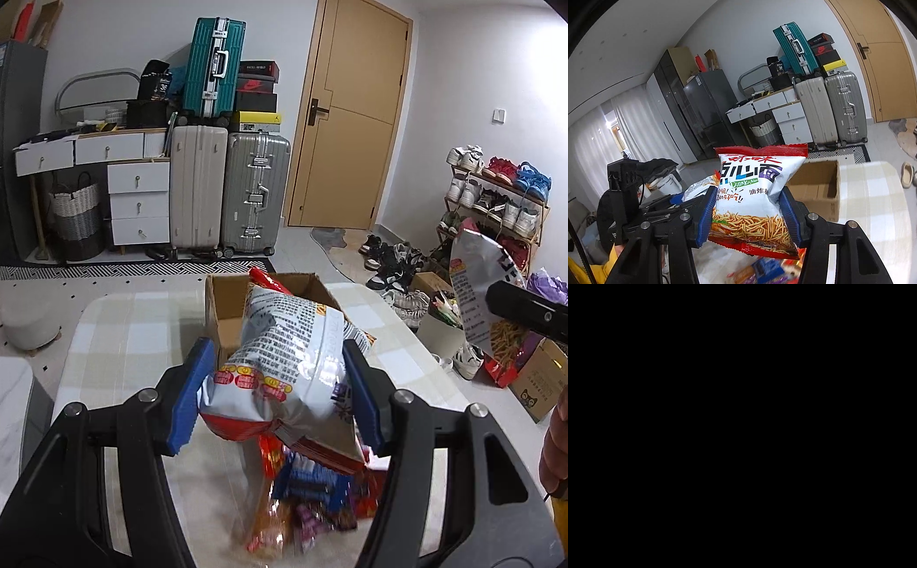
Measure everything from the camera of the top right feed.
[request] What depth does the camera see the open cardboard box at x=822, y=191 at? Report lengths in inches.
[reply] Roughly 17.5 inches
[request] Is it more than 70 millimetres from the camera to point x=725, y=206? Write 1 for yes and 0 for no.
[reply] 1
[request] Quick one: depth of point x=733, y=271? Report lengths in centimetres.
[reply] Roughly 29.2 centimetres
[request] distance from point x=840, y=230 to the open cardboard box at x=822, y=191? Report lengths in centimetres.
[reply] Roughly 47.4 centimetres
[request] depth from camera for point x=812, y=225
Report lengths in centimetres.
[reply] Roughly 6.2 centimetres
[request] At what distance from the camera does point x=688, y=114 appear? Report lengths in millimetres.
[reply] Roughly 2816 millimetres
